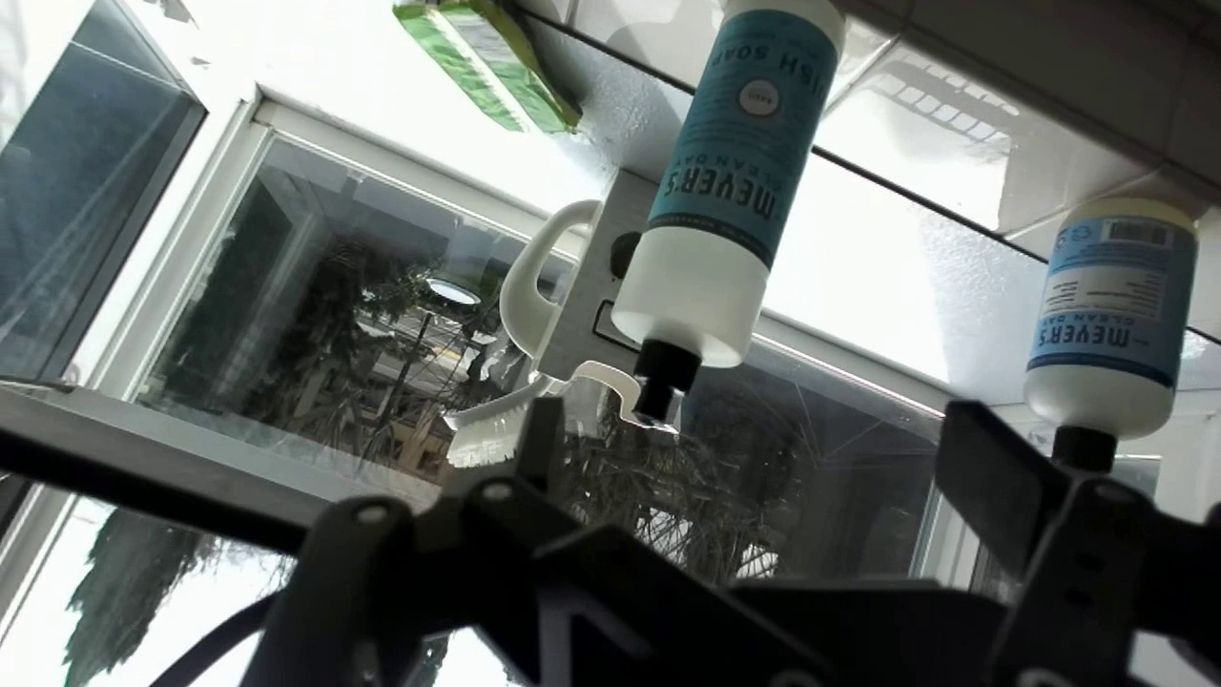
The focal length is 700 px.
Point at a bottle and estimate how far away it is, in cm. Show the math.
Location: (726, 161)
Edges: (661, 186), (784, 227)
Size in pixels = √((784 − 661)² + (227 − 186)²) = 130 px
Real size ≈ 6.0 cm
Depth = focal length × real size / size in pixels = 700 × 6.0 / 130 = 32.3 cm
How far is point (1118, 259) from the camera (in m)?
0.367
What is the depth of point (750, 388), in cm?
86.7
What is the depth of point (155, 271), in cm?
62.7
